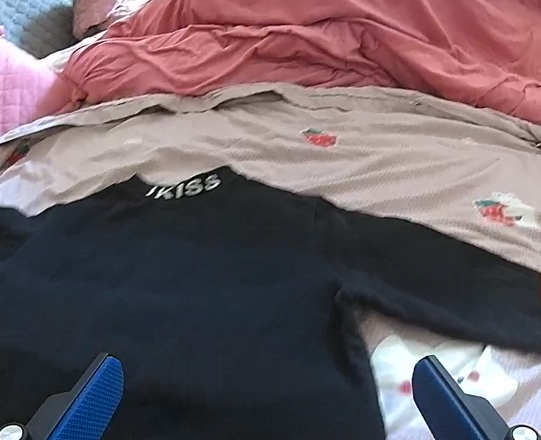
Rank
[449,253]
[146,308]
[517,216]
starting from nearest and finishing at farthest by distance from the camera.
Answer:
[146,308], [449,253], [517,216]

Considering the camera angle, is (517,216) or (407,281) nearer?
(407,281)

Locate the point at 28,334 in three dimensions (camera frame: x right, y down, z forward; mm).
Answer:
(-228, 101, 267)

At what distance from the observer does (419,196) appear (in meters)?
0.437

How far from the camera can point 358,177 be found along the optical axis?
0.471 metres

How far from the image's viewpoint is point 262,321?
0.290 meters

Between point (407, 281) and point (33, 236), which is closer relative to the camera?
point (407, 281)

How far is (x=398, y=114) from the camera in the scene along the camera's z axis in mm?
602

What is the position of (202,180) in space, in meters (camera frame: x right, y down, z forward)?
(-0.085, -0.050, 0.445)

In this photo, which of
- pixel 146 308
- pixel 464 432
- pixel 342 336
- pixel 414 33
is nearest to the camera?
pixel 464 432

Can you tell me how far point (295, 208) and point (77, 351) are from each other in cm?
27.5

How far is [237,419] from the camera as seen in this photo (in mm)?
216

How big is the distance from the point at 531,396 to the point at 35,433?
325 mm

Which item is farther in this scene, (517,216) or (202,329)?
(517,216)

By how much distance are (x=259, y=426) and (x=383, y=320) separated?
5.60 inches

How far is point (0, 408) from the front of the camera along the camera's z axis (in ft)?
0.675

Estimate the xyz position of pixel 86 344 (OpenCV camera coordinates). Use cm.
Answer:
(-15.9, 10.3, 26.5)

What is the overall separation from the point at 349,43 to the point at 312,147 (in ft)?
1.013

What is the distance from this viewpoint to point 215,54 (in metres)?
0.666

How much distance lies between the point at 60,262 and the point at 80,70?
62.4 centimetres

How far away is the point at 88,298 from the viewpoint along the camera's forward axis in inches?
12.28

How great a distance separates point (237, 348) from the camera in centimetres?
26.7

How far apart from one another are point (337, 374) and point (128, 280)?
0.713 ft
